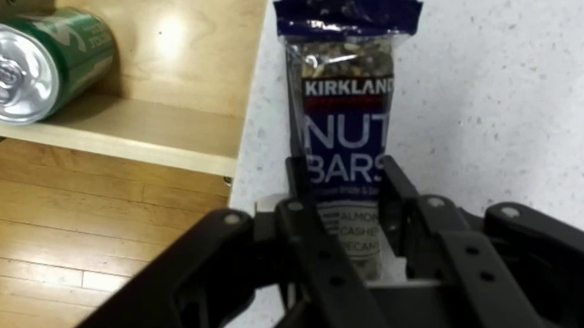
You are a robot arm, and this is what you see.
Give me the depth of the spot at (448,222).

I'd estimate 11.8 cm.

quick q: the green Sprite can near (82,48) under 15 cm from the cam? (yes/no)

no

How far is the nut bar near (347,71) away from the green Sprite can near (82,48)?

roughly 19.2 cm

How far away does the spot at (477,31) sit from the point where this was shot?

Estimated at 18.5 cm.

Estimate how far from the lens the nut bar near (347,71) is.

Maybe 13.4 cm.

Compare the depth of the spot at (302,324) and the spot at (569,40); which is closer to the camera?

Should be the spot at (302,324).

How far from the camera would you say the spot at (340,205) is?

Its depth is about 15.4 cm.

